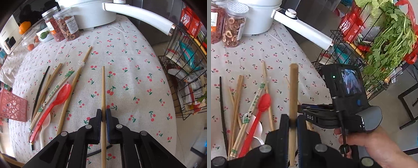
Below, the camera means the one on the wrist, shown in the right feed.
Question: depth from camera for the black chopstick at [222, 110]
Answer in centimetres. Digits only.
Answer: 25.3

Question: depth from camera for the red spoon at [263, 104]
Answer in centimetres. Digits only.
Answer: 30.5

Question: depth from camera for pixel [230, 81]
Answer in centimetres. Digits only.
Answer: 30.7

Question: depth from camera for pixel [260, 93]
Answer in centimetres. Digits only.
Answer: 31.5

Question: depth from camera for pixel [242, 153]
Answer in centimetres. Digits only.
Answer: 21.8

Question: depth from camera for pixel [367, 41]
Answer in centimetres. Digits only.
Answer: 47.9

